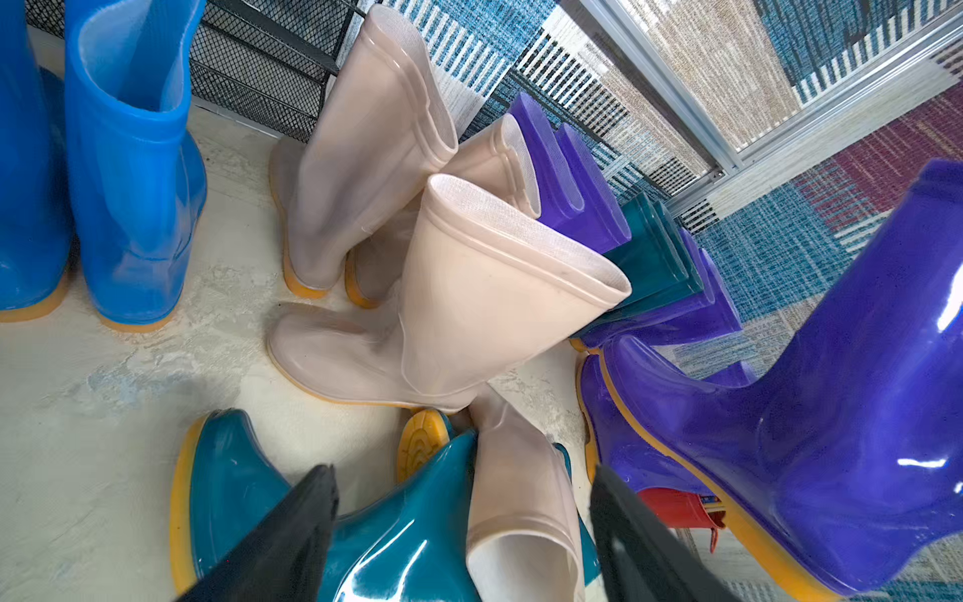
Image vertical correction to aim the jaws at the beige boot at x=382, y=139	up
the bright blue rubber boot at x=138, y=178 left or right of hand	left
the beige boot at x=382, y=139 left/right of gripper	left
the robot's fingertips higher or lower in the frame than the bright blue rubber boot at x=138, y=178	lower
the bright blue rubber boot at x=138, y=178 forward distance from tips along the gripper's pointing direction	9.7 centimeters
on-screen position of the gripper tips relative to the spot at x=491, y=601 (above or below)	above
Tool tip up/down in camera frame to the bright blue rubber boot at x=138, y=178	up
